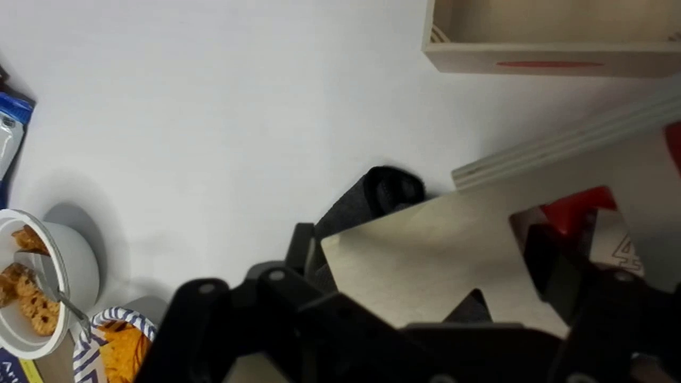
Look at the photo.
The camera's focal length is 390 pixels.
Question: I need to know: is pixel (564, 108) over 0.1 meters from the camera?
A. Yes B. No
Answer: A. Yes

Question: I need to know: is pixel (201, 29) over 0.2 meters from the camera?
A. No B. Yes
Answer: B. Yes

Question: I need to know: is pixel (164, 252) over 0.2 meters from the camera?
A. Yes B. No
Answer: A. Yes

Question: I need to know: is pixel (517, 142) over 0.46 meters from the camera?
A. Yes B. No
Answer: B. No

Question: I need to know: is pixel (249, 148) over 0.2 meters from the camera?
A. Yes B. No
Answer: A. Yes

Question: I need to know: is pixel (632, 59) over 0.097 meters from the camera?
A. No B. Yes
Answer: B. Yes

